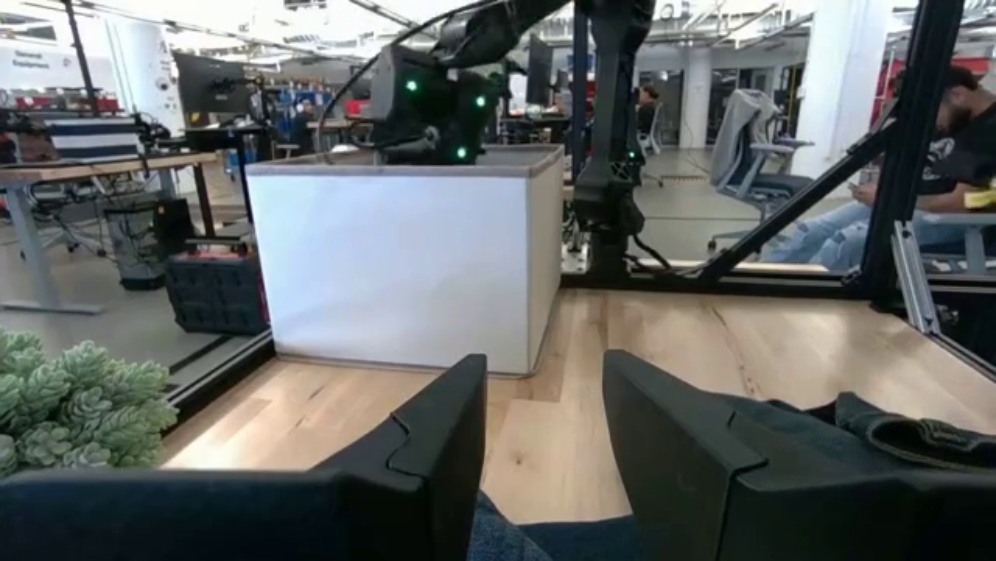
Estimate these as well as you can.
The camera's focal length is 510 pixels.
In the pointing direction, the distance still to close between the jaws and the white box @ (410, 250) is 15 in.
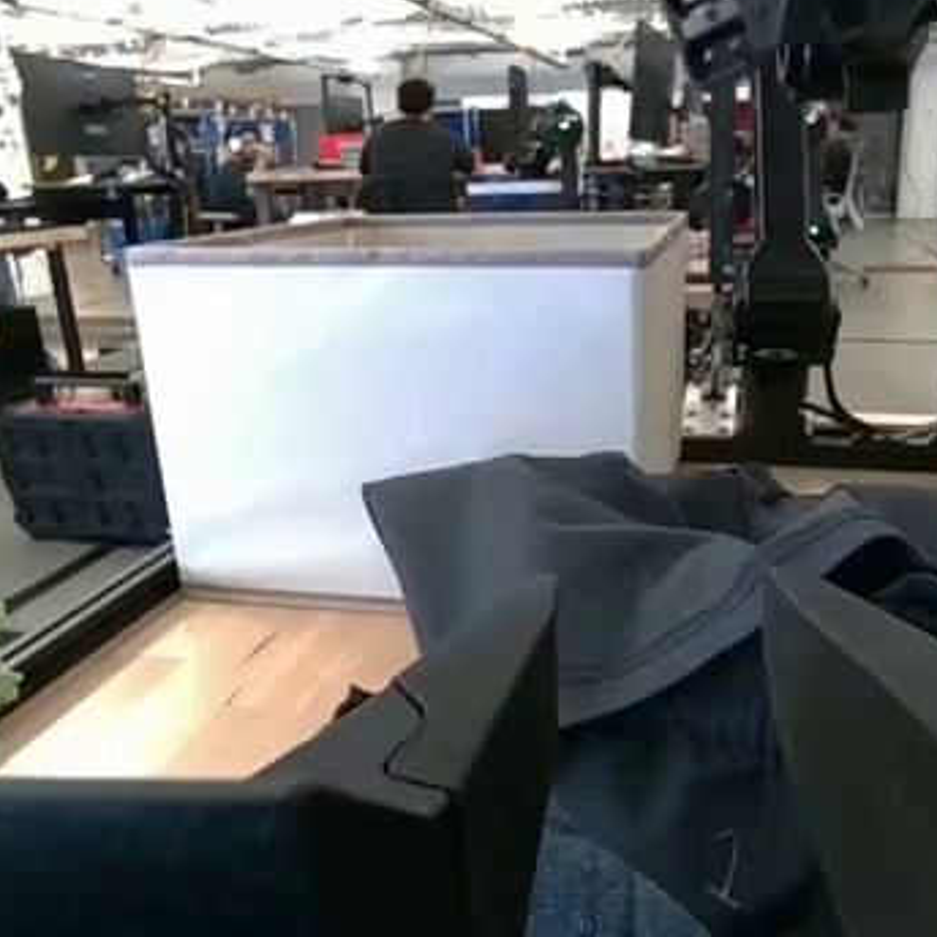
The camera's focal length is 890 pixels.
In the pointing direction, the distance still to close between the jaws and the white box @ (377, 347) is 15 in.
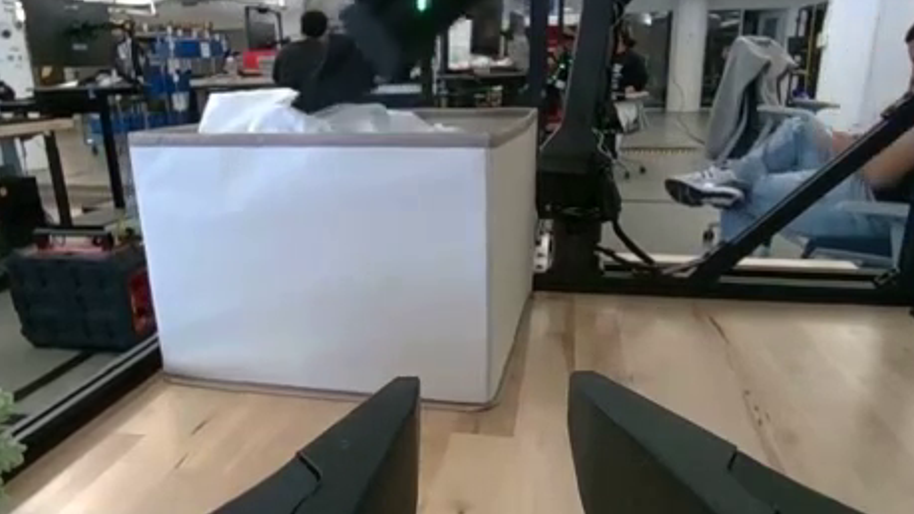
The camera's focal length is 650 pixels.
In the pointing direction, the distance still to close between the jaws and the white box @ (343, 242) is 14 in.
